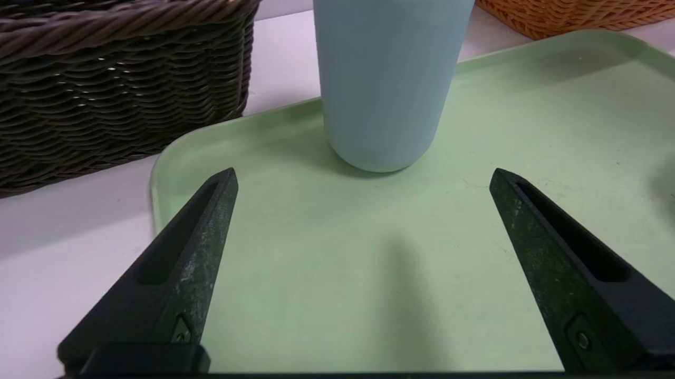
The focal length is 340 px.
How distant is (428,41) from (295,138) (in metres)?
0.12

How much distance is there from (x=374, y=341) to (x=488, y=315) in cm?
5.4

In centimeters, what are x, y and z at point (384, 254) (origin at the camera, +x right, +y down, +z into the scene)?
(2.6, 3.5, 17.9)

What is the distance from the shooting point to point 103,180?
0.22 metres

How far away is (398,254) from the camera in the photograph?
178 mm

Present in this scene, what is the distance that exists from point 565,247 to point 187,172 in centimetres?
20.3

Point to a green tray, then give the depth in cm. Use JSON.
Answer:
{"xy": [553, 131], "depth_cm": 23.0}

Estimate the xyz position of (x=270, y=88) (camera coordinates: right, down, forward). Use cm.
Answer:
(-5.2, -8.1, 27.8)

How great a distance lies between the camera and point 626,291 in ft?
0.23

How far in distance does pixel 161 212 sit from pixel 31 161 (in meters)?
0.08

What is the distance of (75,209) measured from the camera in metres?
0.20

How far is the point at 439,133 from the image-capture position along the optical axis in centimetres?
23.3

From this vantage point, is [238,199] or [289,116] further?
[289,116]

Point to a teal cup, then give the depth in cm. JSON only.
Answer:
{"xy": [387, 79], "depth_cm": 14.7}

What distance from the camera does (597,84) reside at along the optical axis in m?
0.26

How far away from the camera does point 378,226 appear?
0.19m

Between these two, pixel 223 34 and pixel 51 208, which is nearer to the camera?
pixel 223 34

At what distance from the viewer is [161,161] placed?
0.21 metres

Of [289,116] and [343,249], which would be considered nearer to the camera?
[343,249]
